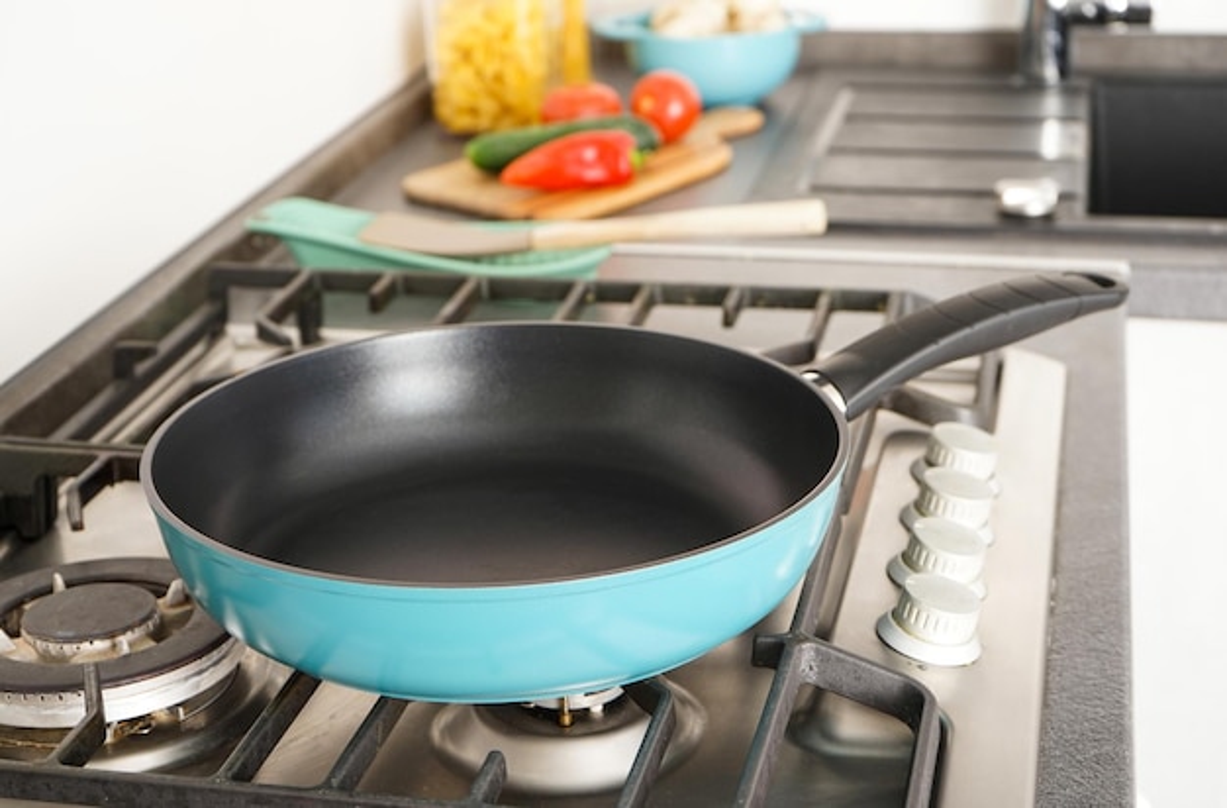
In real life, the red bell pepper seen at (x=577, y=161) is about 0.1 m long.
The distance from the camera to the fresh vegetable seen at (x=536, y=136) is 2.1 m.
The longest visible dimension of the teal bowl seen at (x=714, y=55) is 0.2 m.
